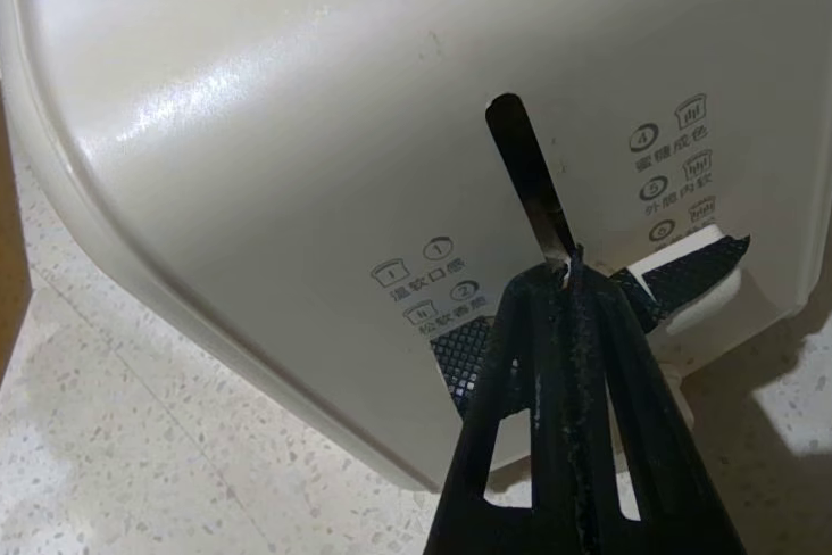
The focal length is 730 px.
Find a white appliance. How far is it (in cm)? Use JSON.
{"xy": [260, 64], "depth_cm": 9.3}
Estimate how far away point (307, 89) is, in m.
0.09
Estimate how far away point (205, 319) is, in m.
0.11
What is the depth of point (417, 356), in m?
0.13
